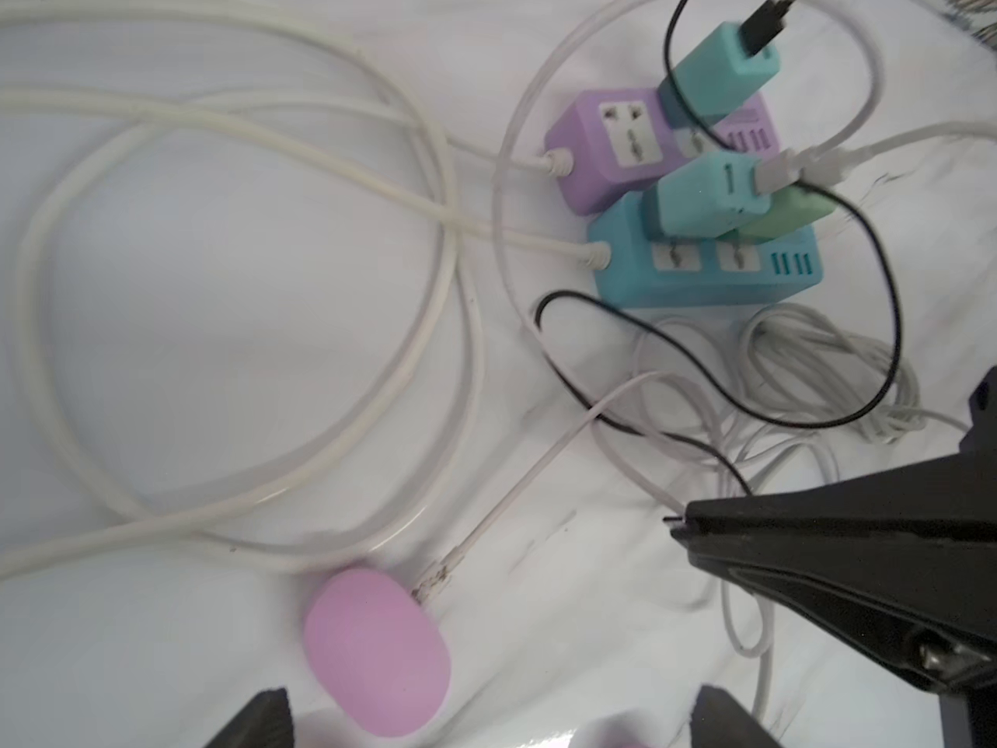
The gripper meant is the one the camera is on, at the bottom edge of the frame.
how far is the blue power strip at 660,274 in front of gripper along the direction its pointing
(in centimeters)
21.2 cm

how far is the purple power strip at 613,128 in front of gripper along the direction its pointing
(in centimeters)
24.6 cm

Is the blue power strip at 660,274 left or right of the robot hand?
right

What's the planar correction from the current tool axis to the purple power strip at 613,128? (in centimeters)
right 6.2 cm and up 9.5 cm

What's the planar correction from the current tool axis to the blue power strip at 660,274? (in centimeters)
right 8.5 cm and up 3.2 cm

